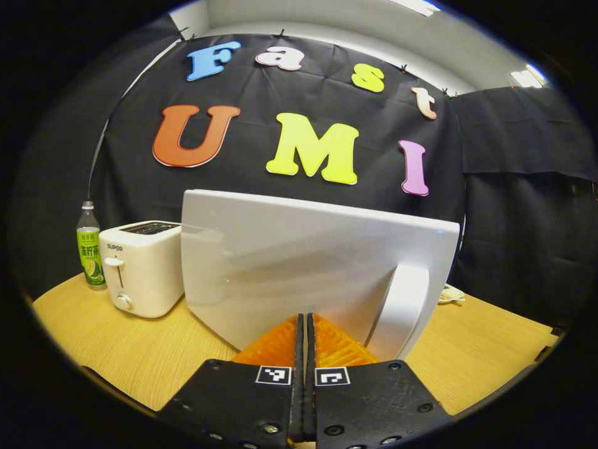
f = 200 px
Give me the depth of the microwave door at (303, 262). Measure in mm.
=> Its depth is about 151 millimeters.
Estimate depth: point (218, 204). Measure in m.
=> Somewhere near 0.196 meters.
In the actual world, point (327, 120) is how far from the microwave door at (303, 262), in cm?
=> About 74.9 centimeters, straight-line.
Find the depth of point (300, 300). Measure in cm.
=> The camera is 15.3 centimeters from point (300, 300).
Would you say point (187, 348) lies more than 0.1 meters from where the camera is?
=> yes
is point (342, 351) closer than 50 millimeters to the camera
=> no
